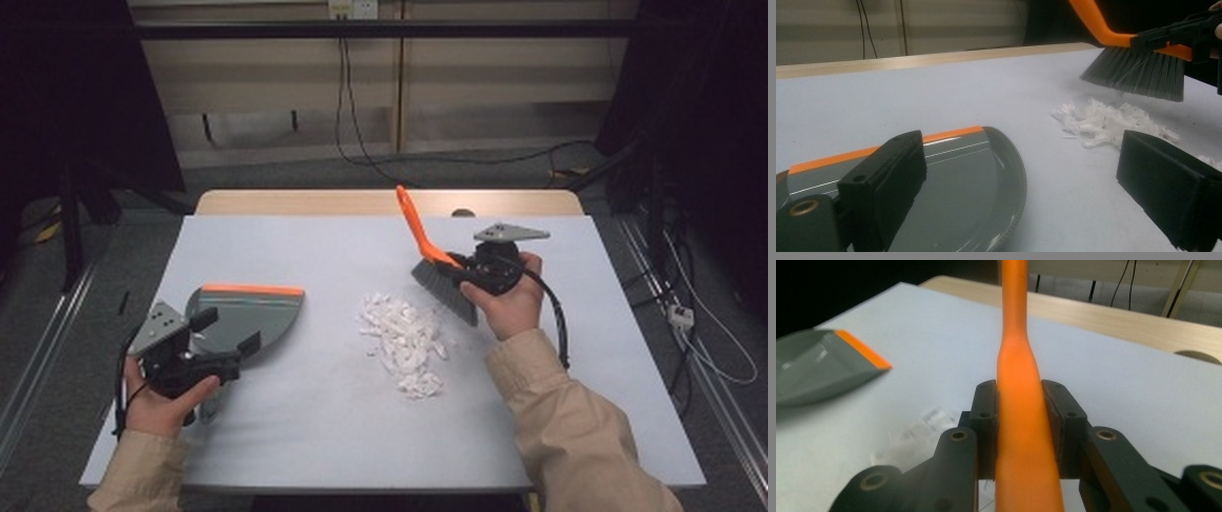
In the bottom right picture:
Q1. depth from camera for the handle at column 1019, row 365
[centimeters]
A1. roughly 9.2 cm

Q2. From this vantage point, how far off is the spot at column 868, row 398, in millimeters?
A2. roughly 262 mm

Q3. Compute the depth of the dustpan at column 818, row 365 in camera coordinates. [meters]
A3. roughly 0.325 m

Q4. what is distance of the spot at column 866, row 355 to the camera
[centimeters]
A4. roughly 31.7 cm

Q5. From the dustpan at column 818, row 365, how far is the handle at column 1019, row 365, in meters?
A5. roughly 0.355 m

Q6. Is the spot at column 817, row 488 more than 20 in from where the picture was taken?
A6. no

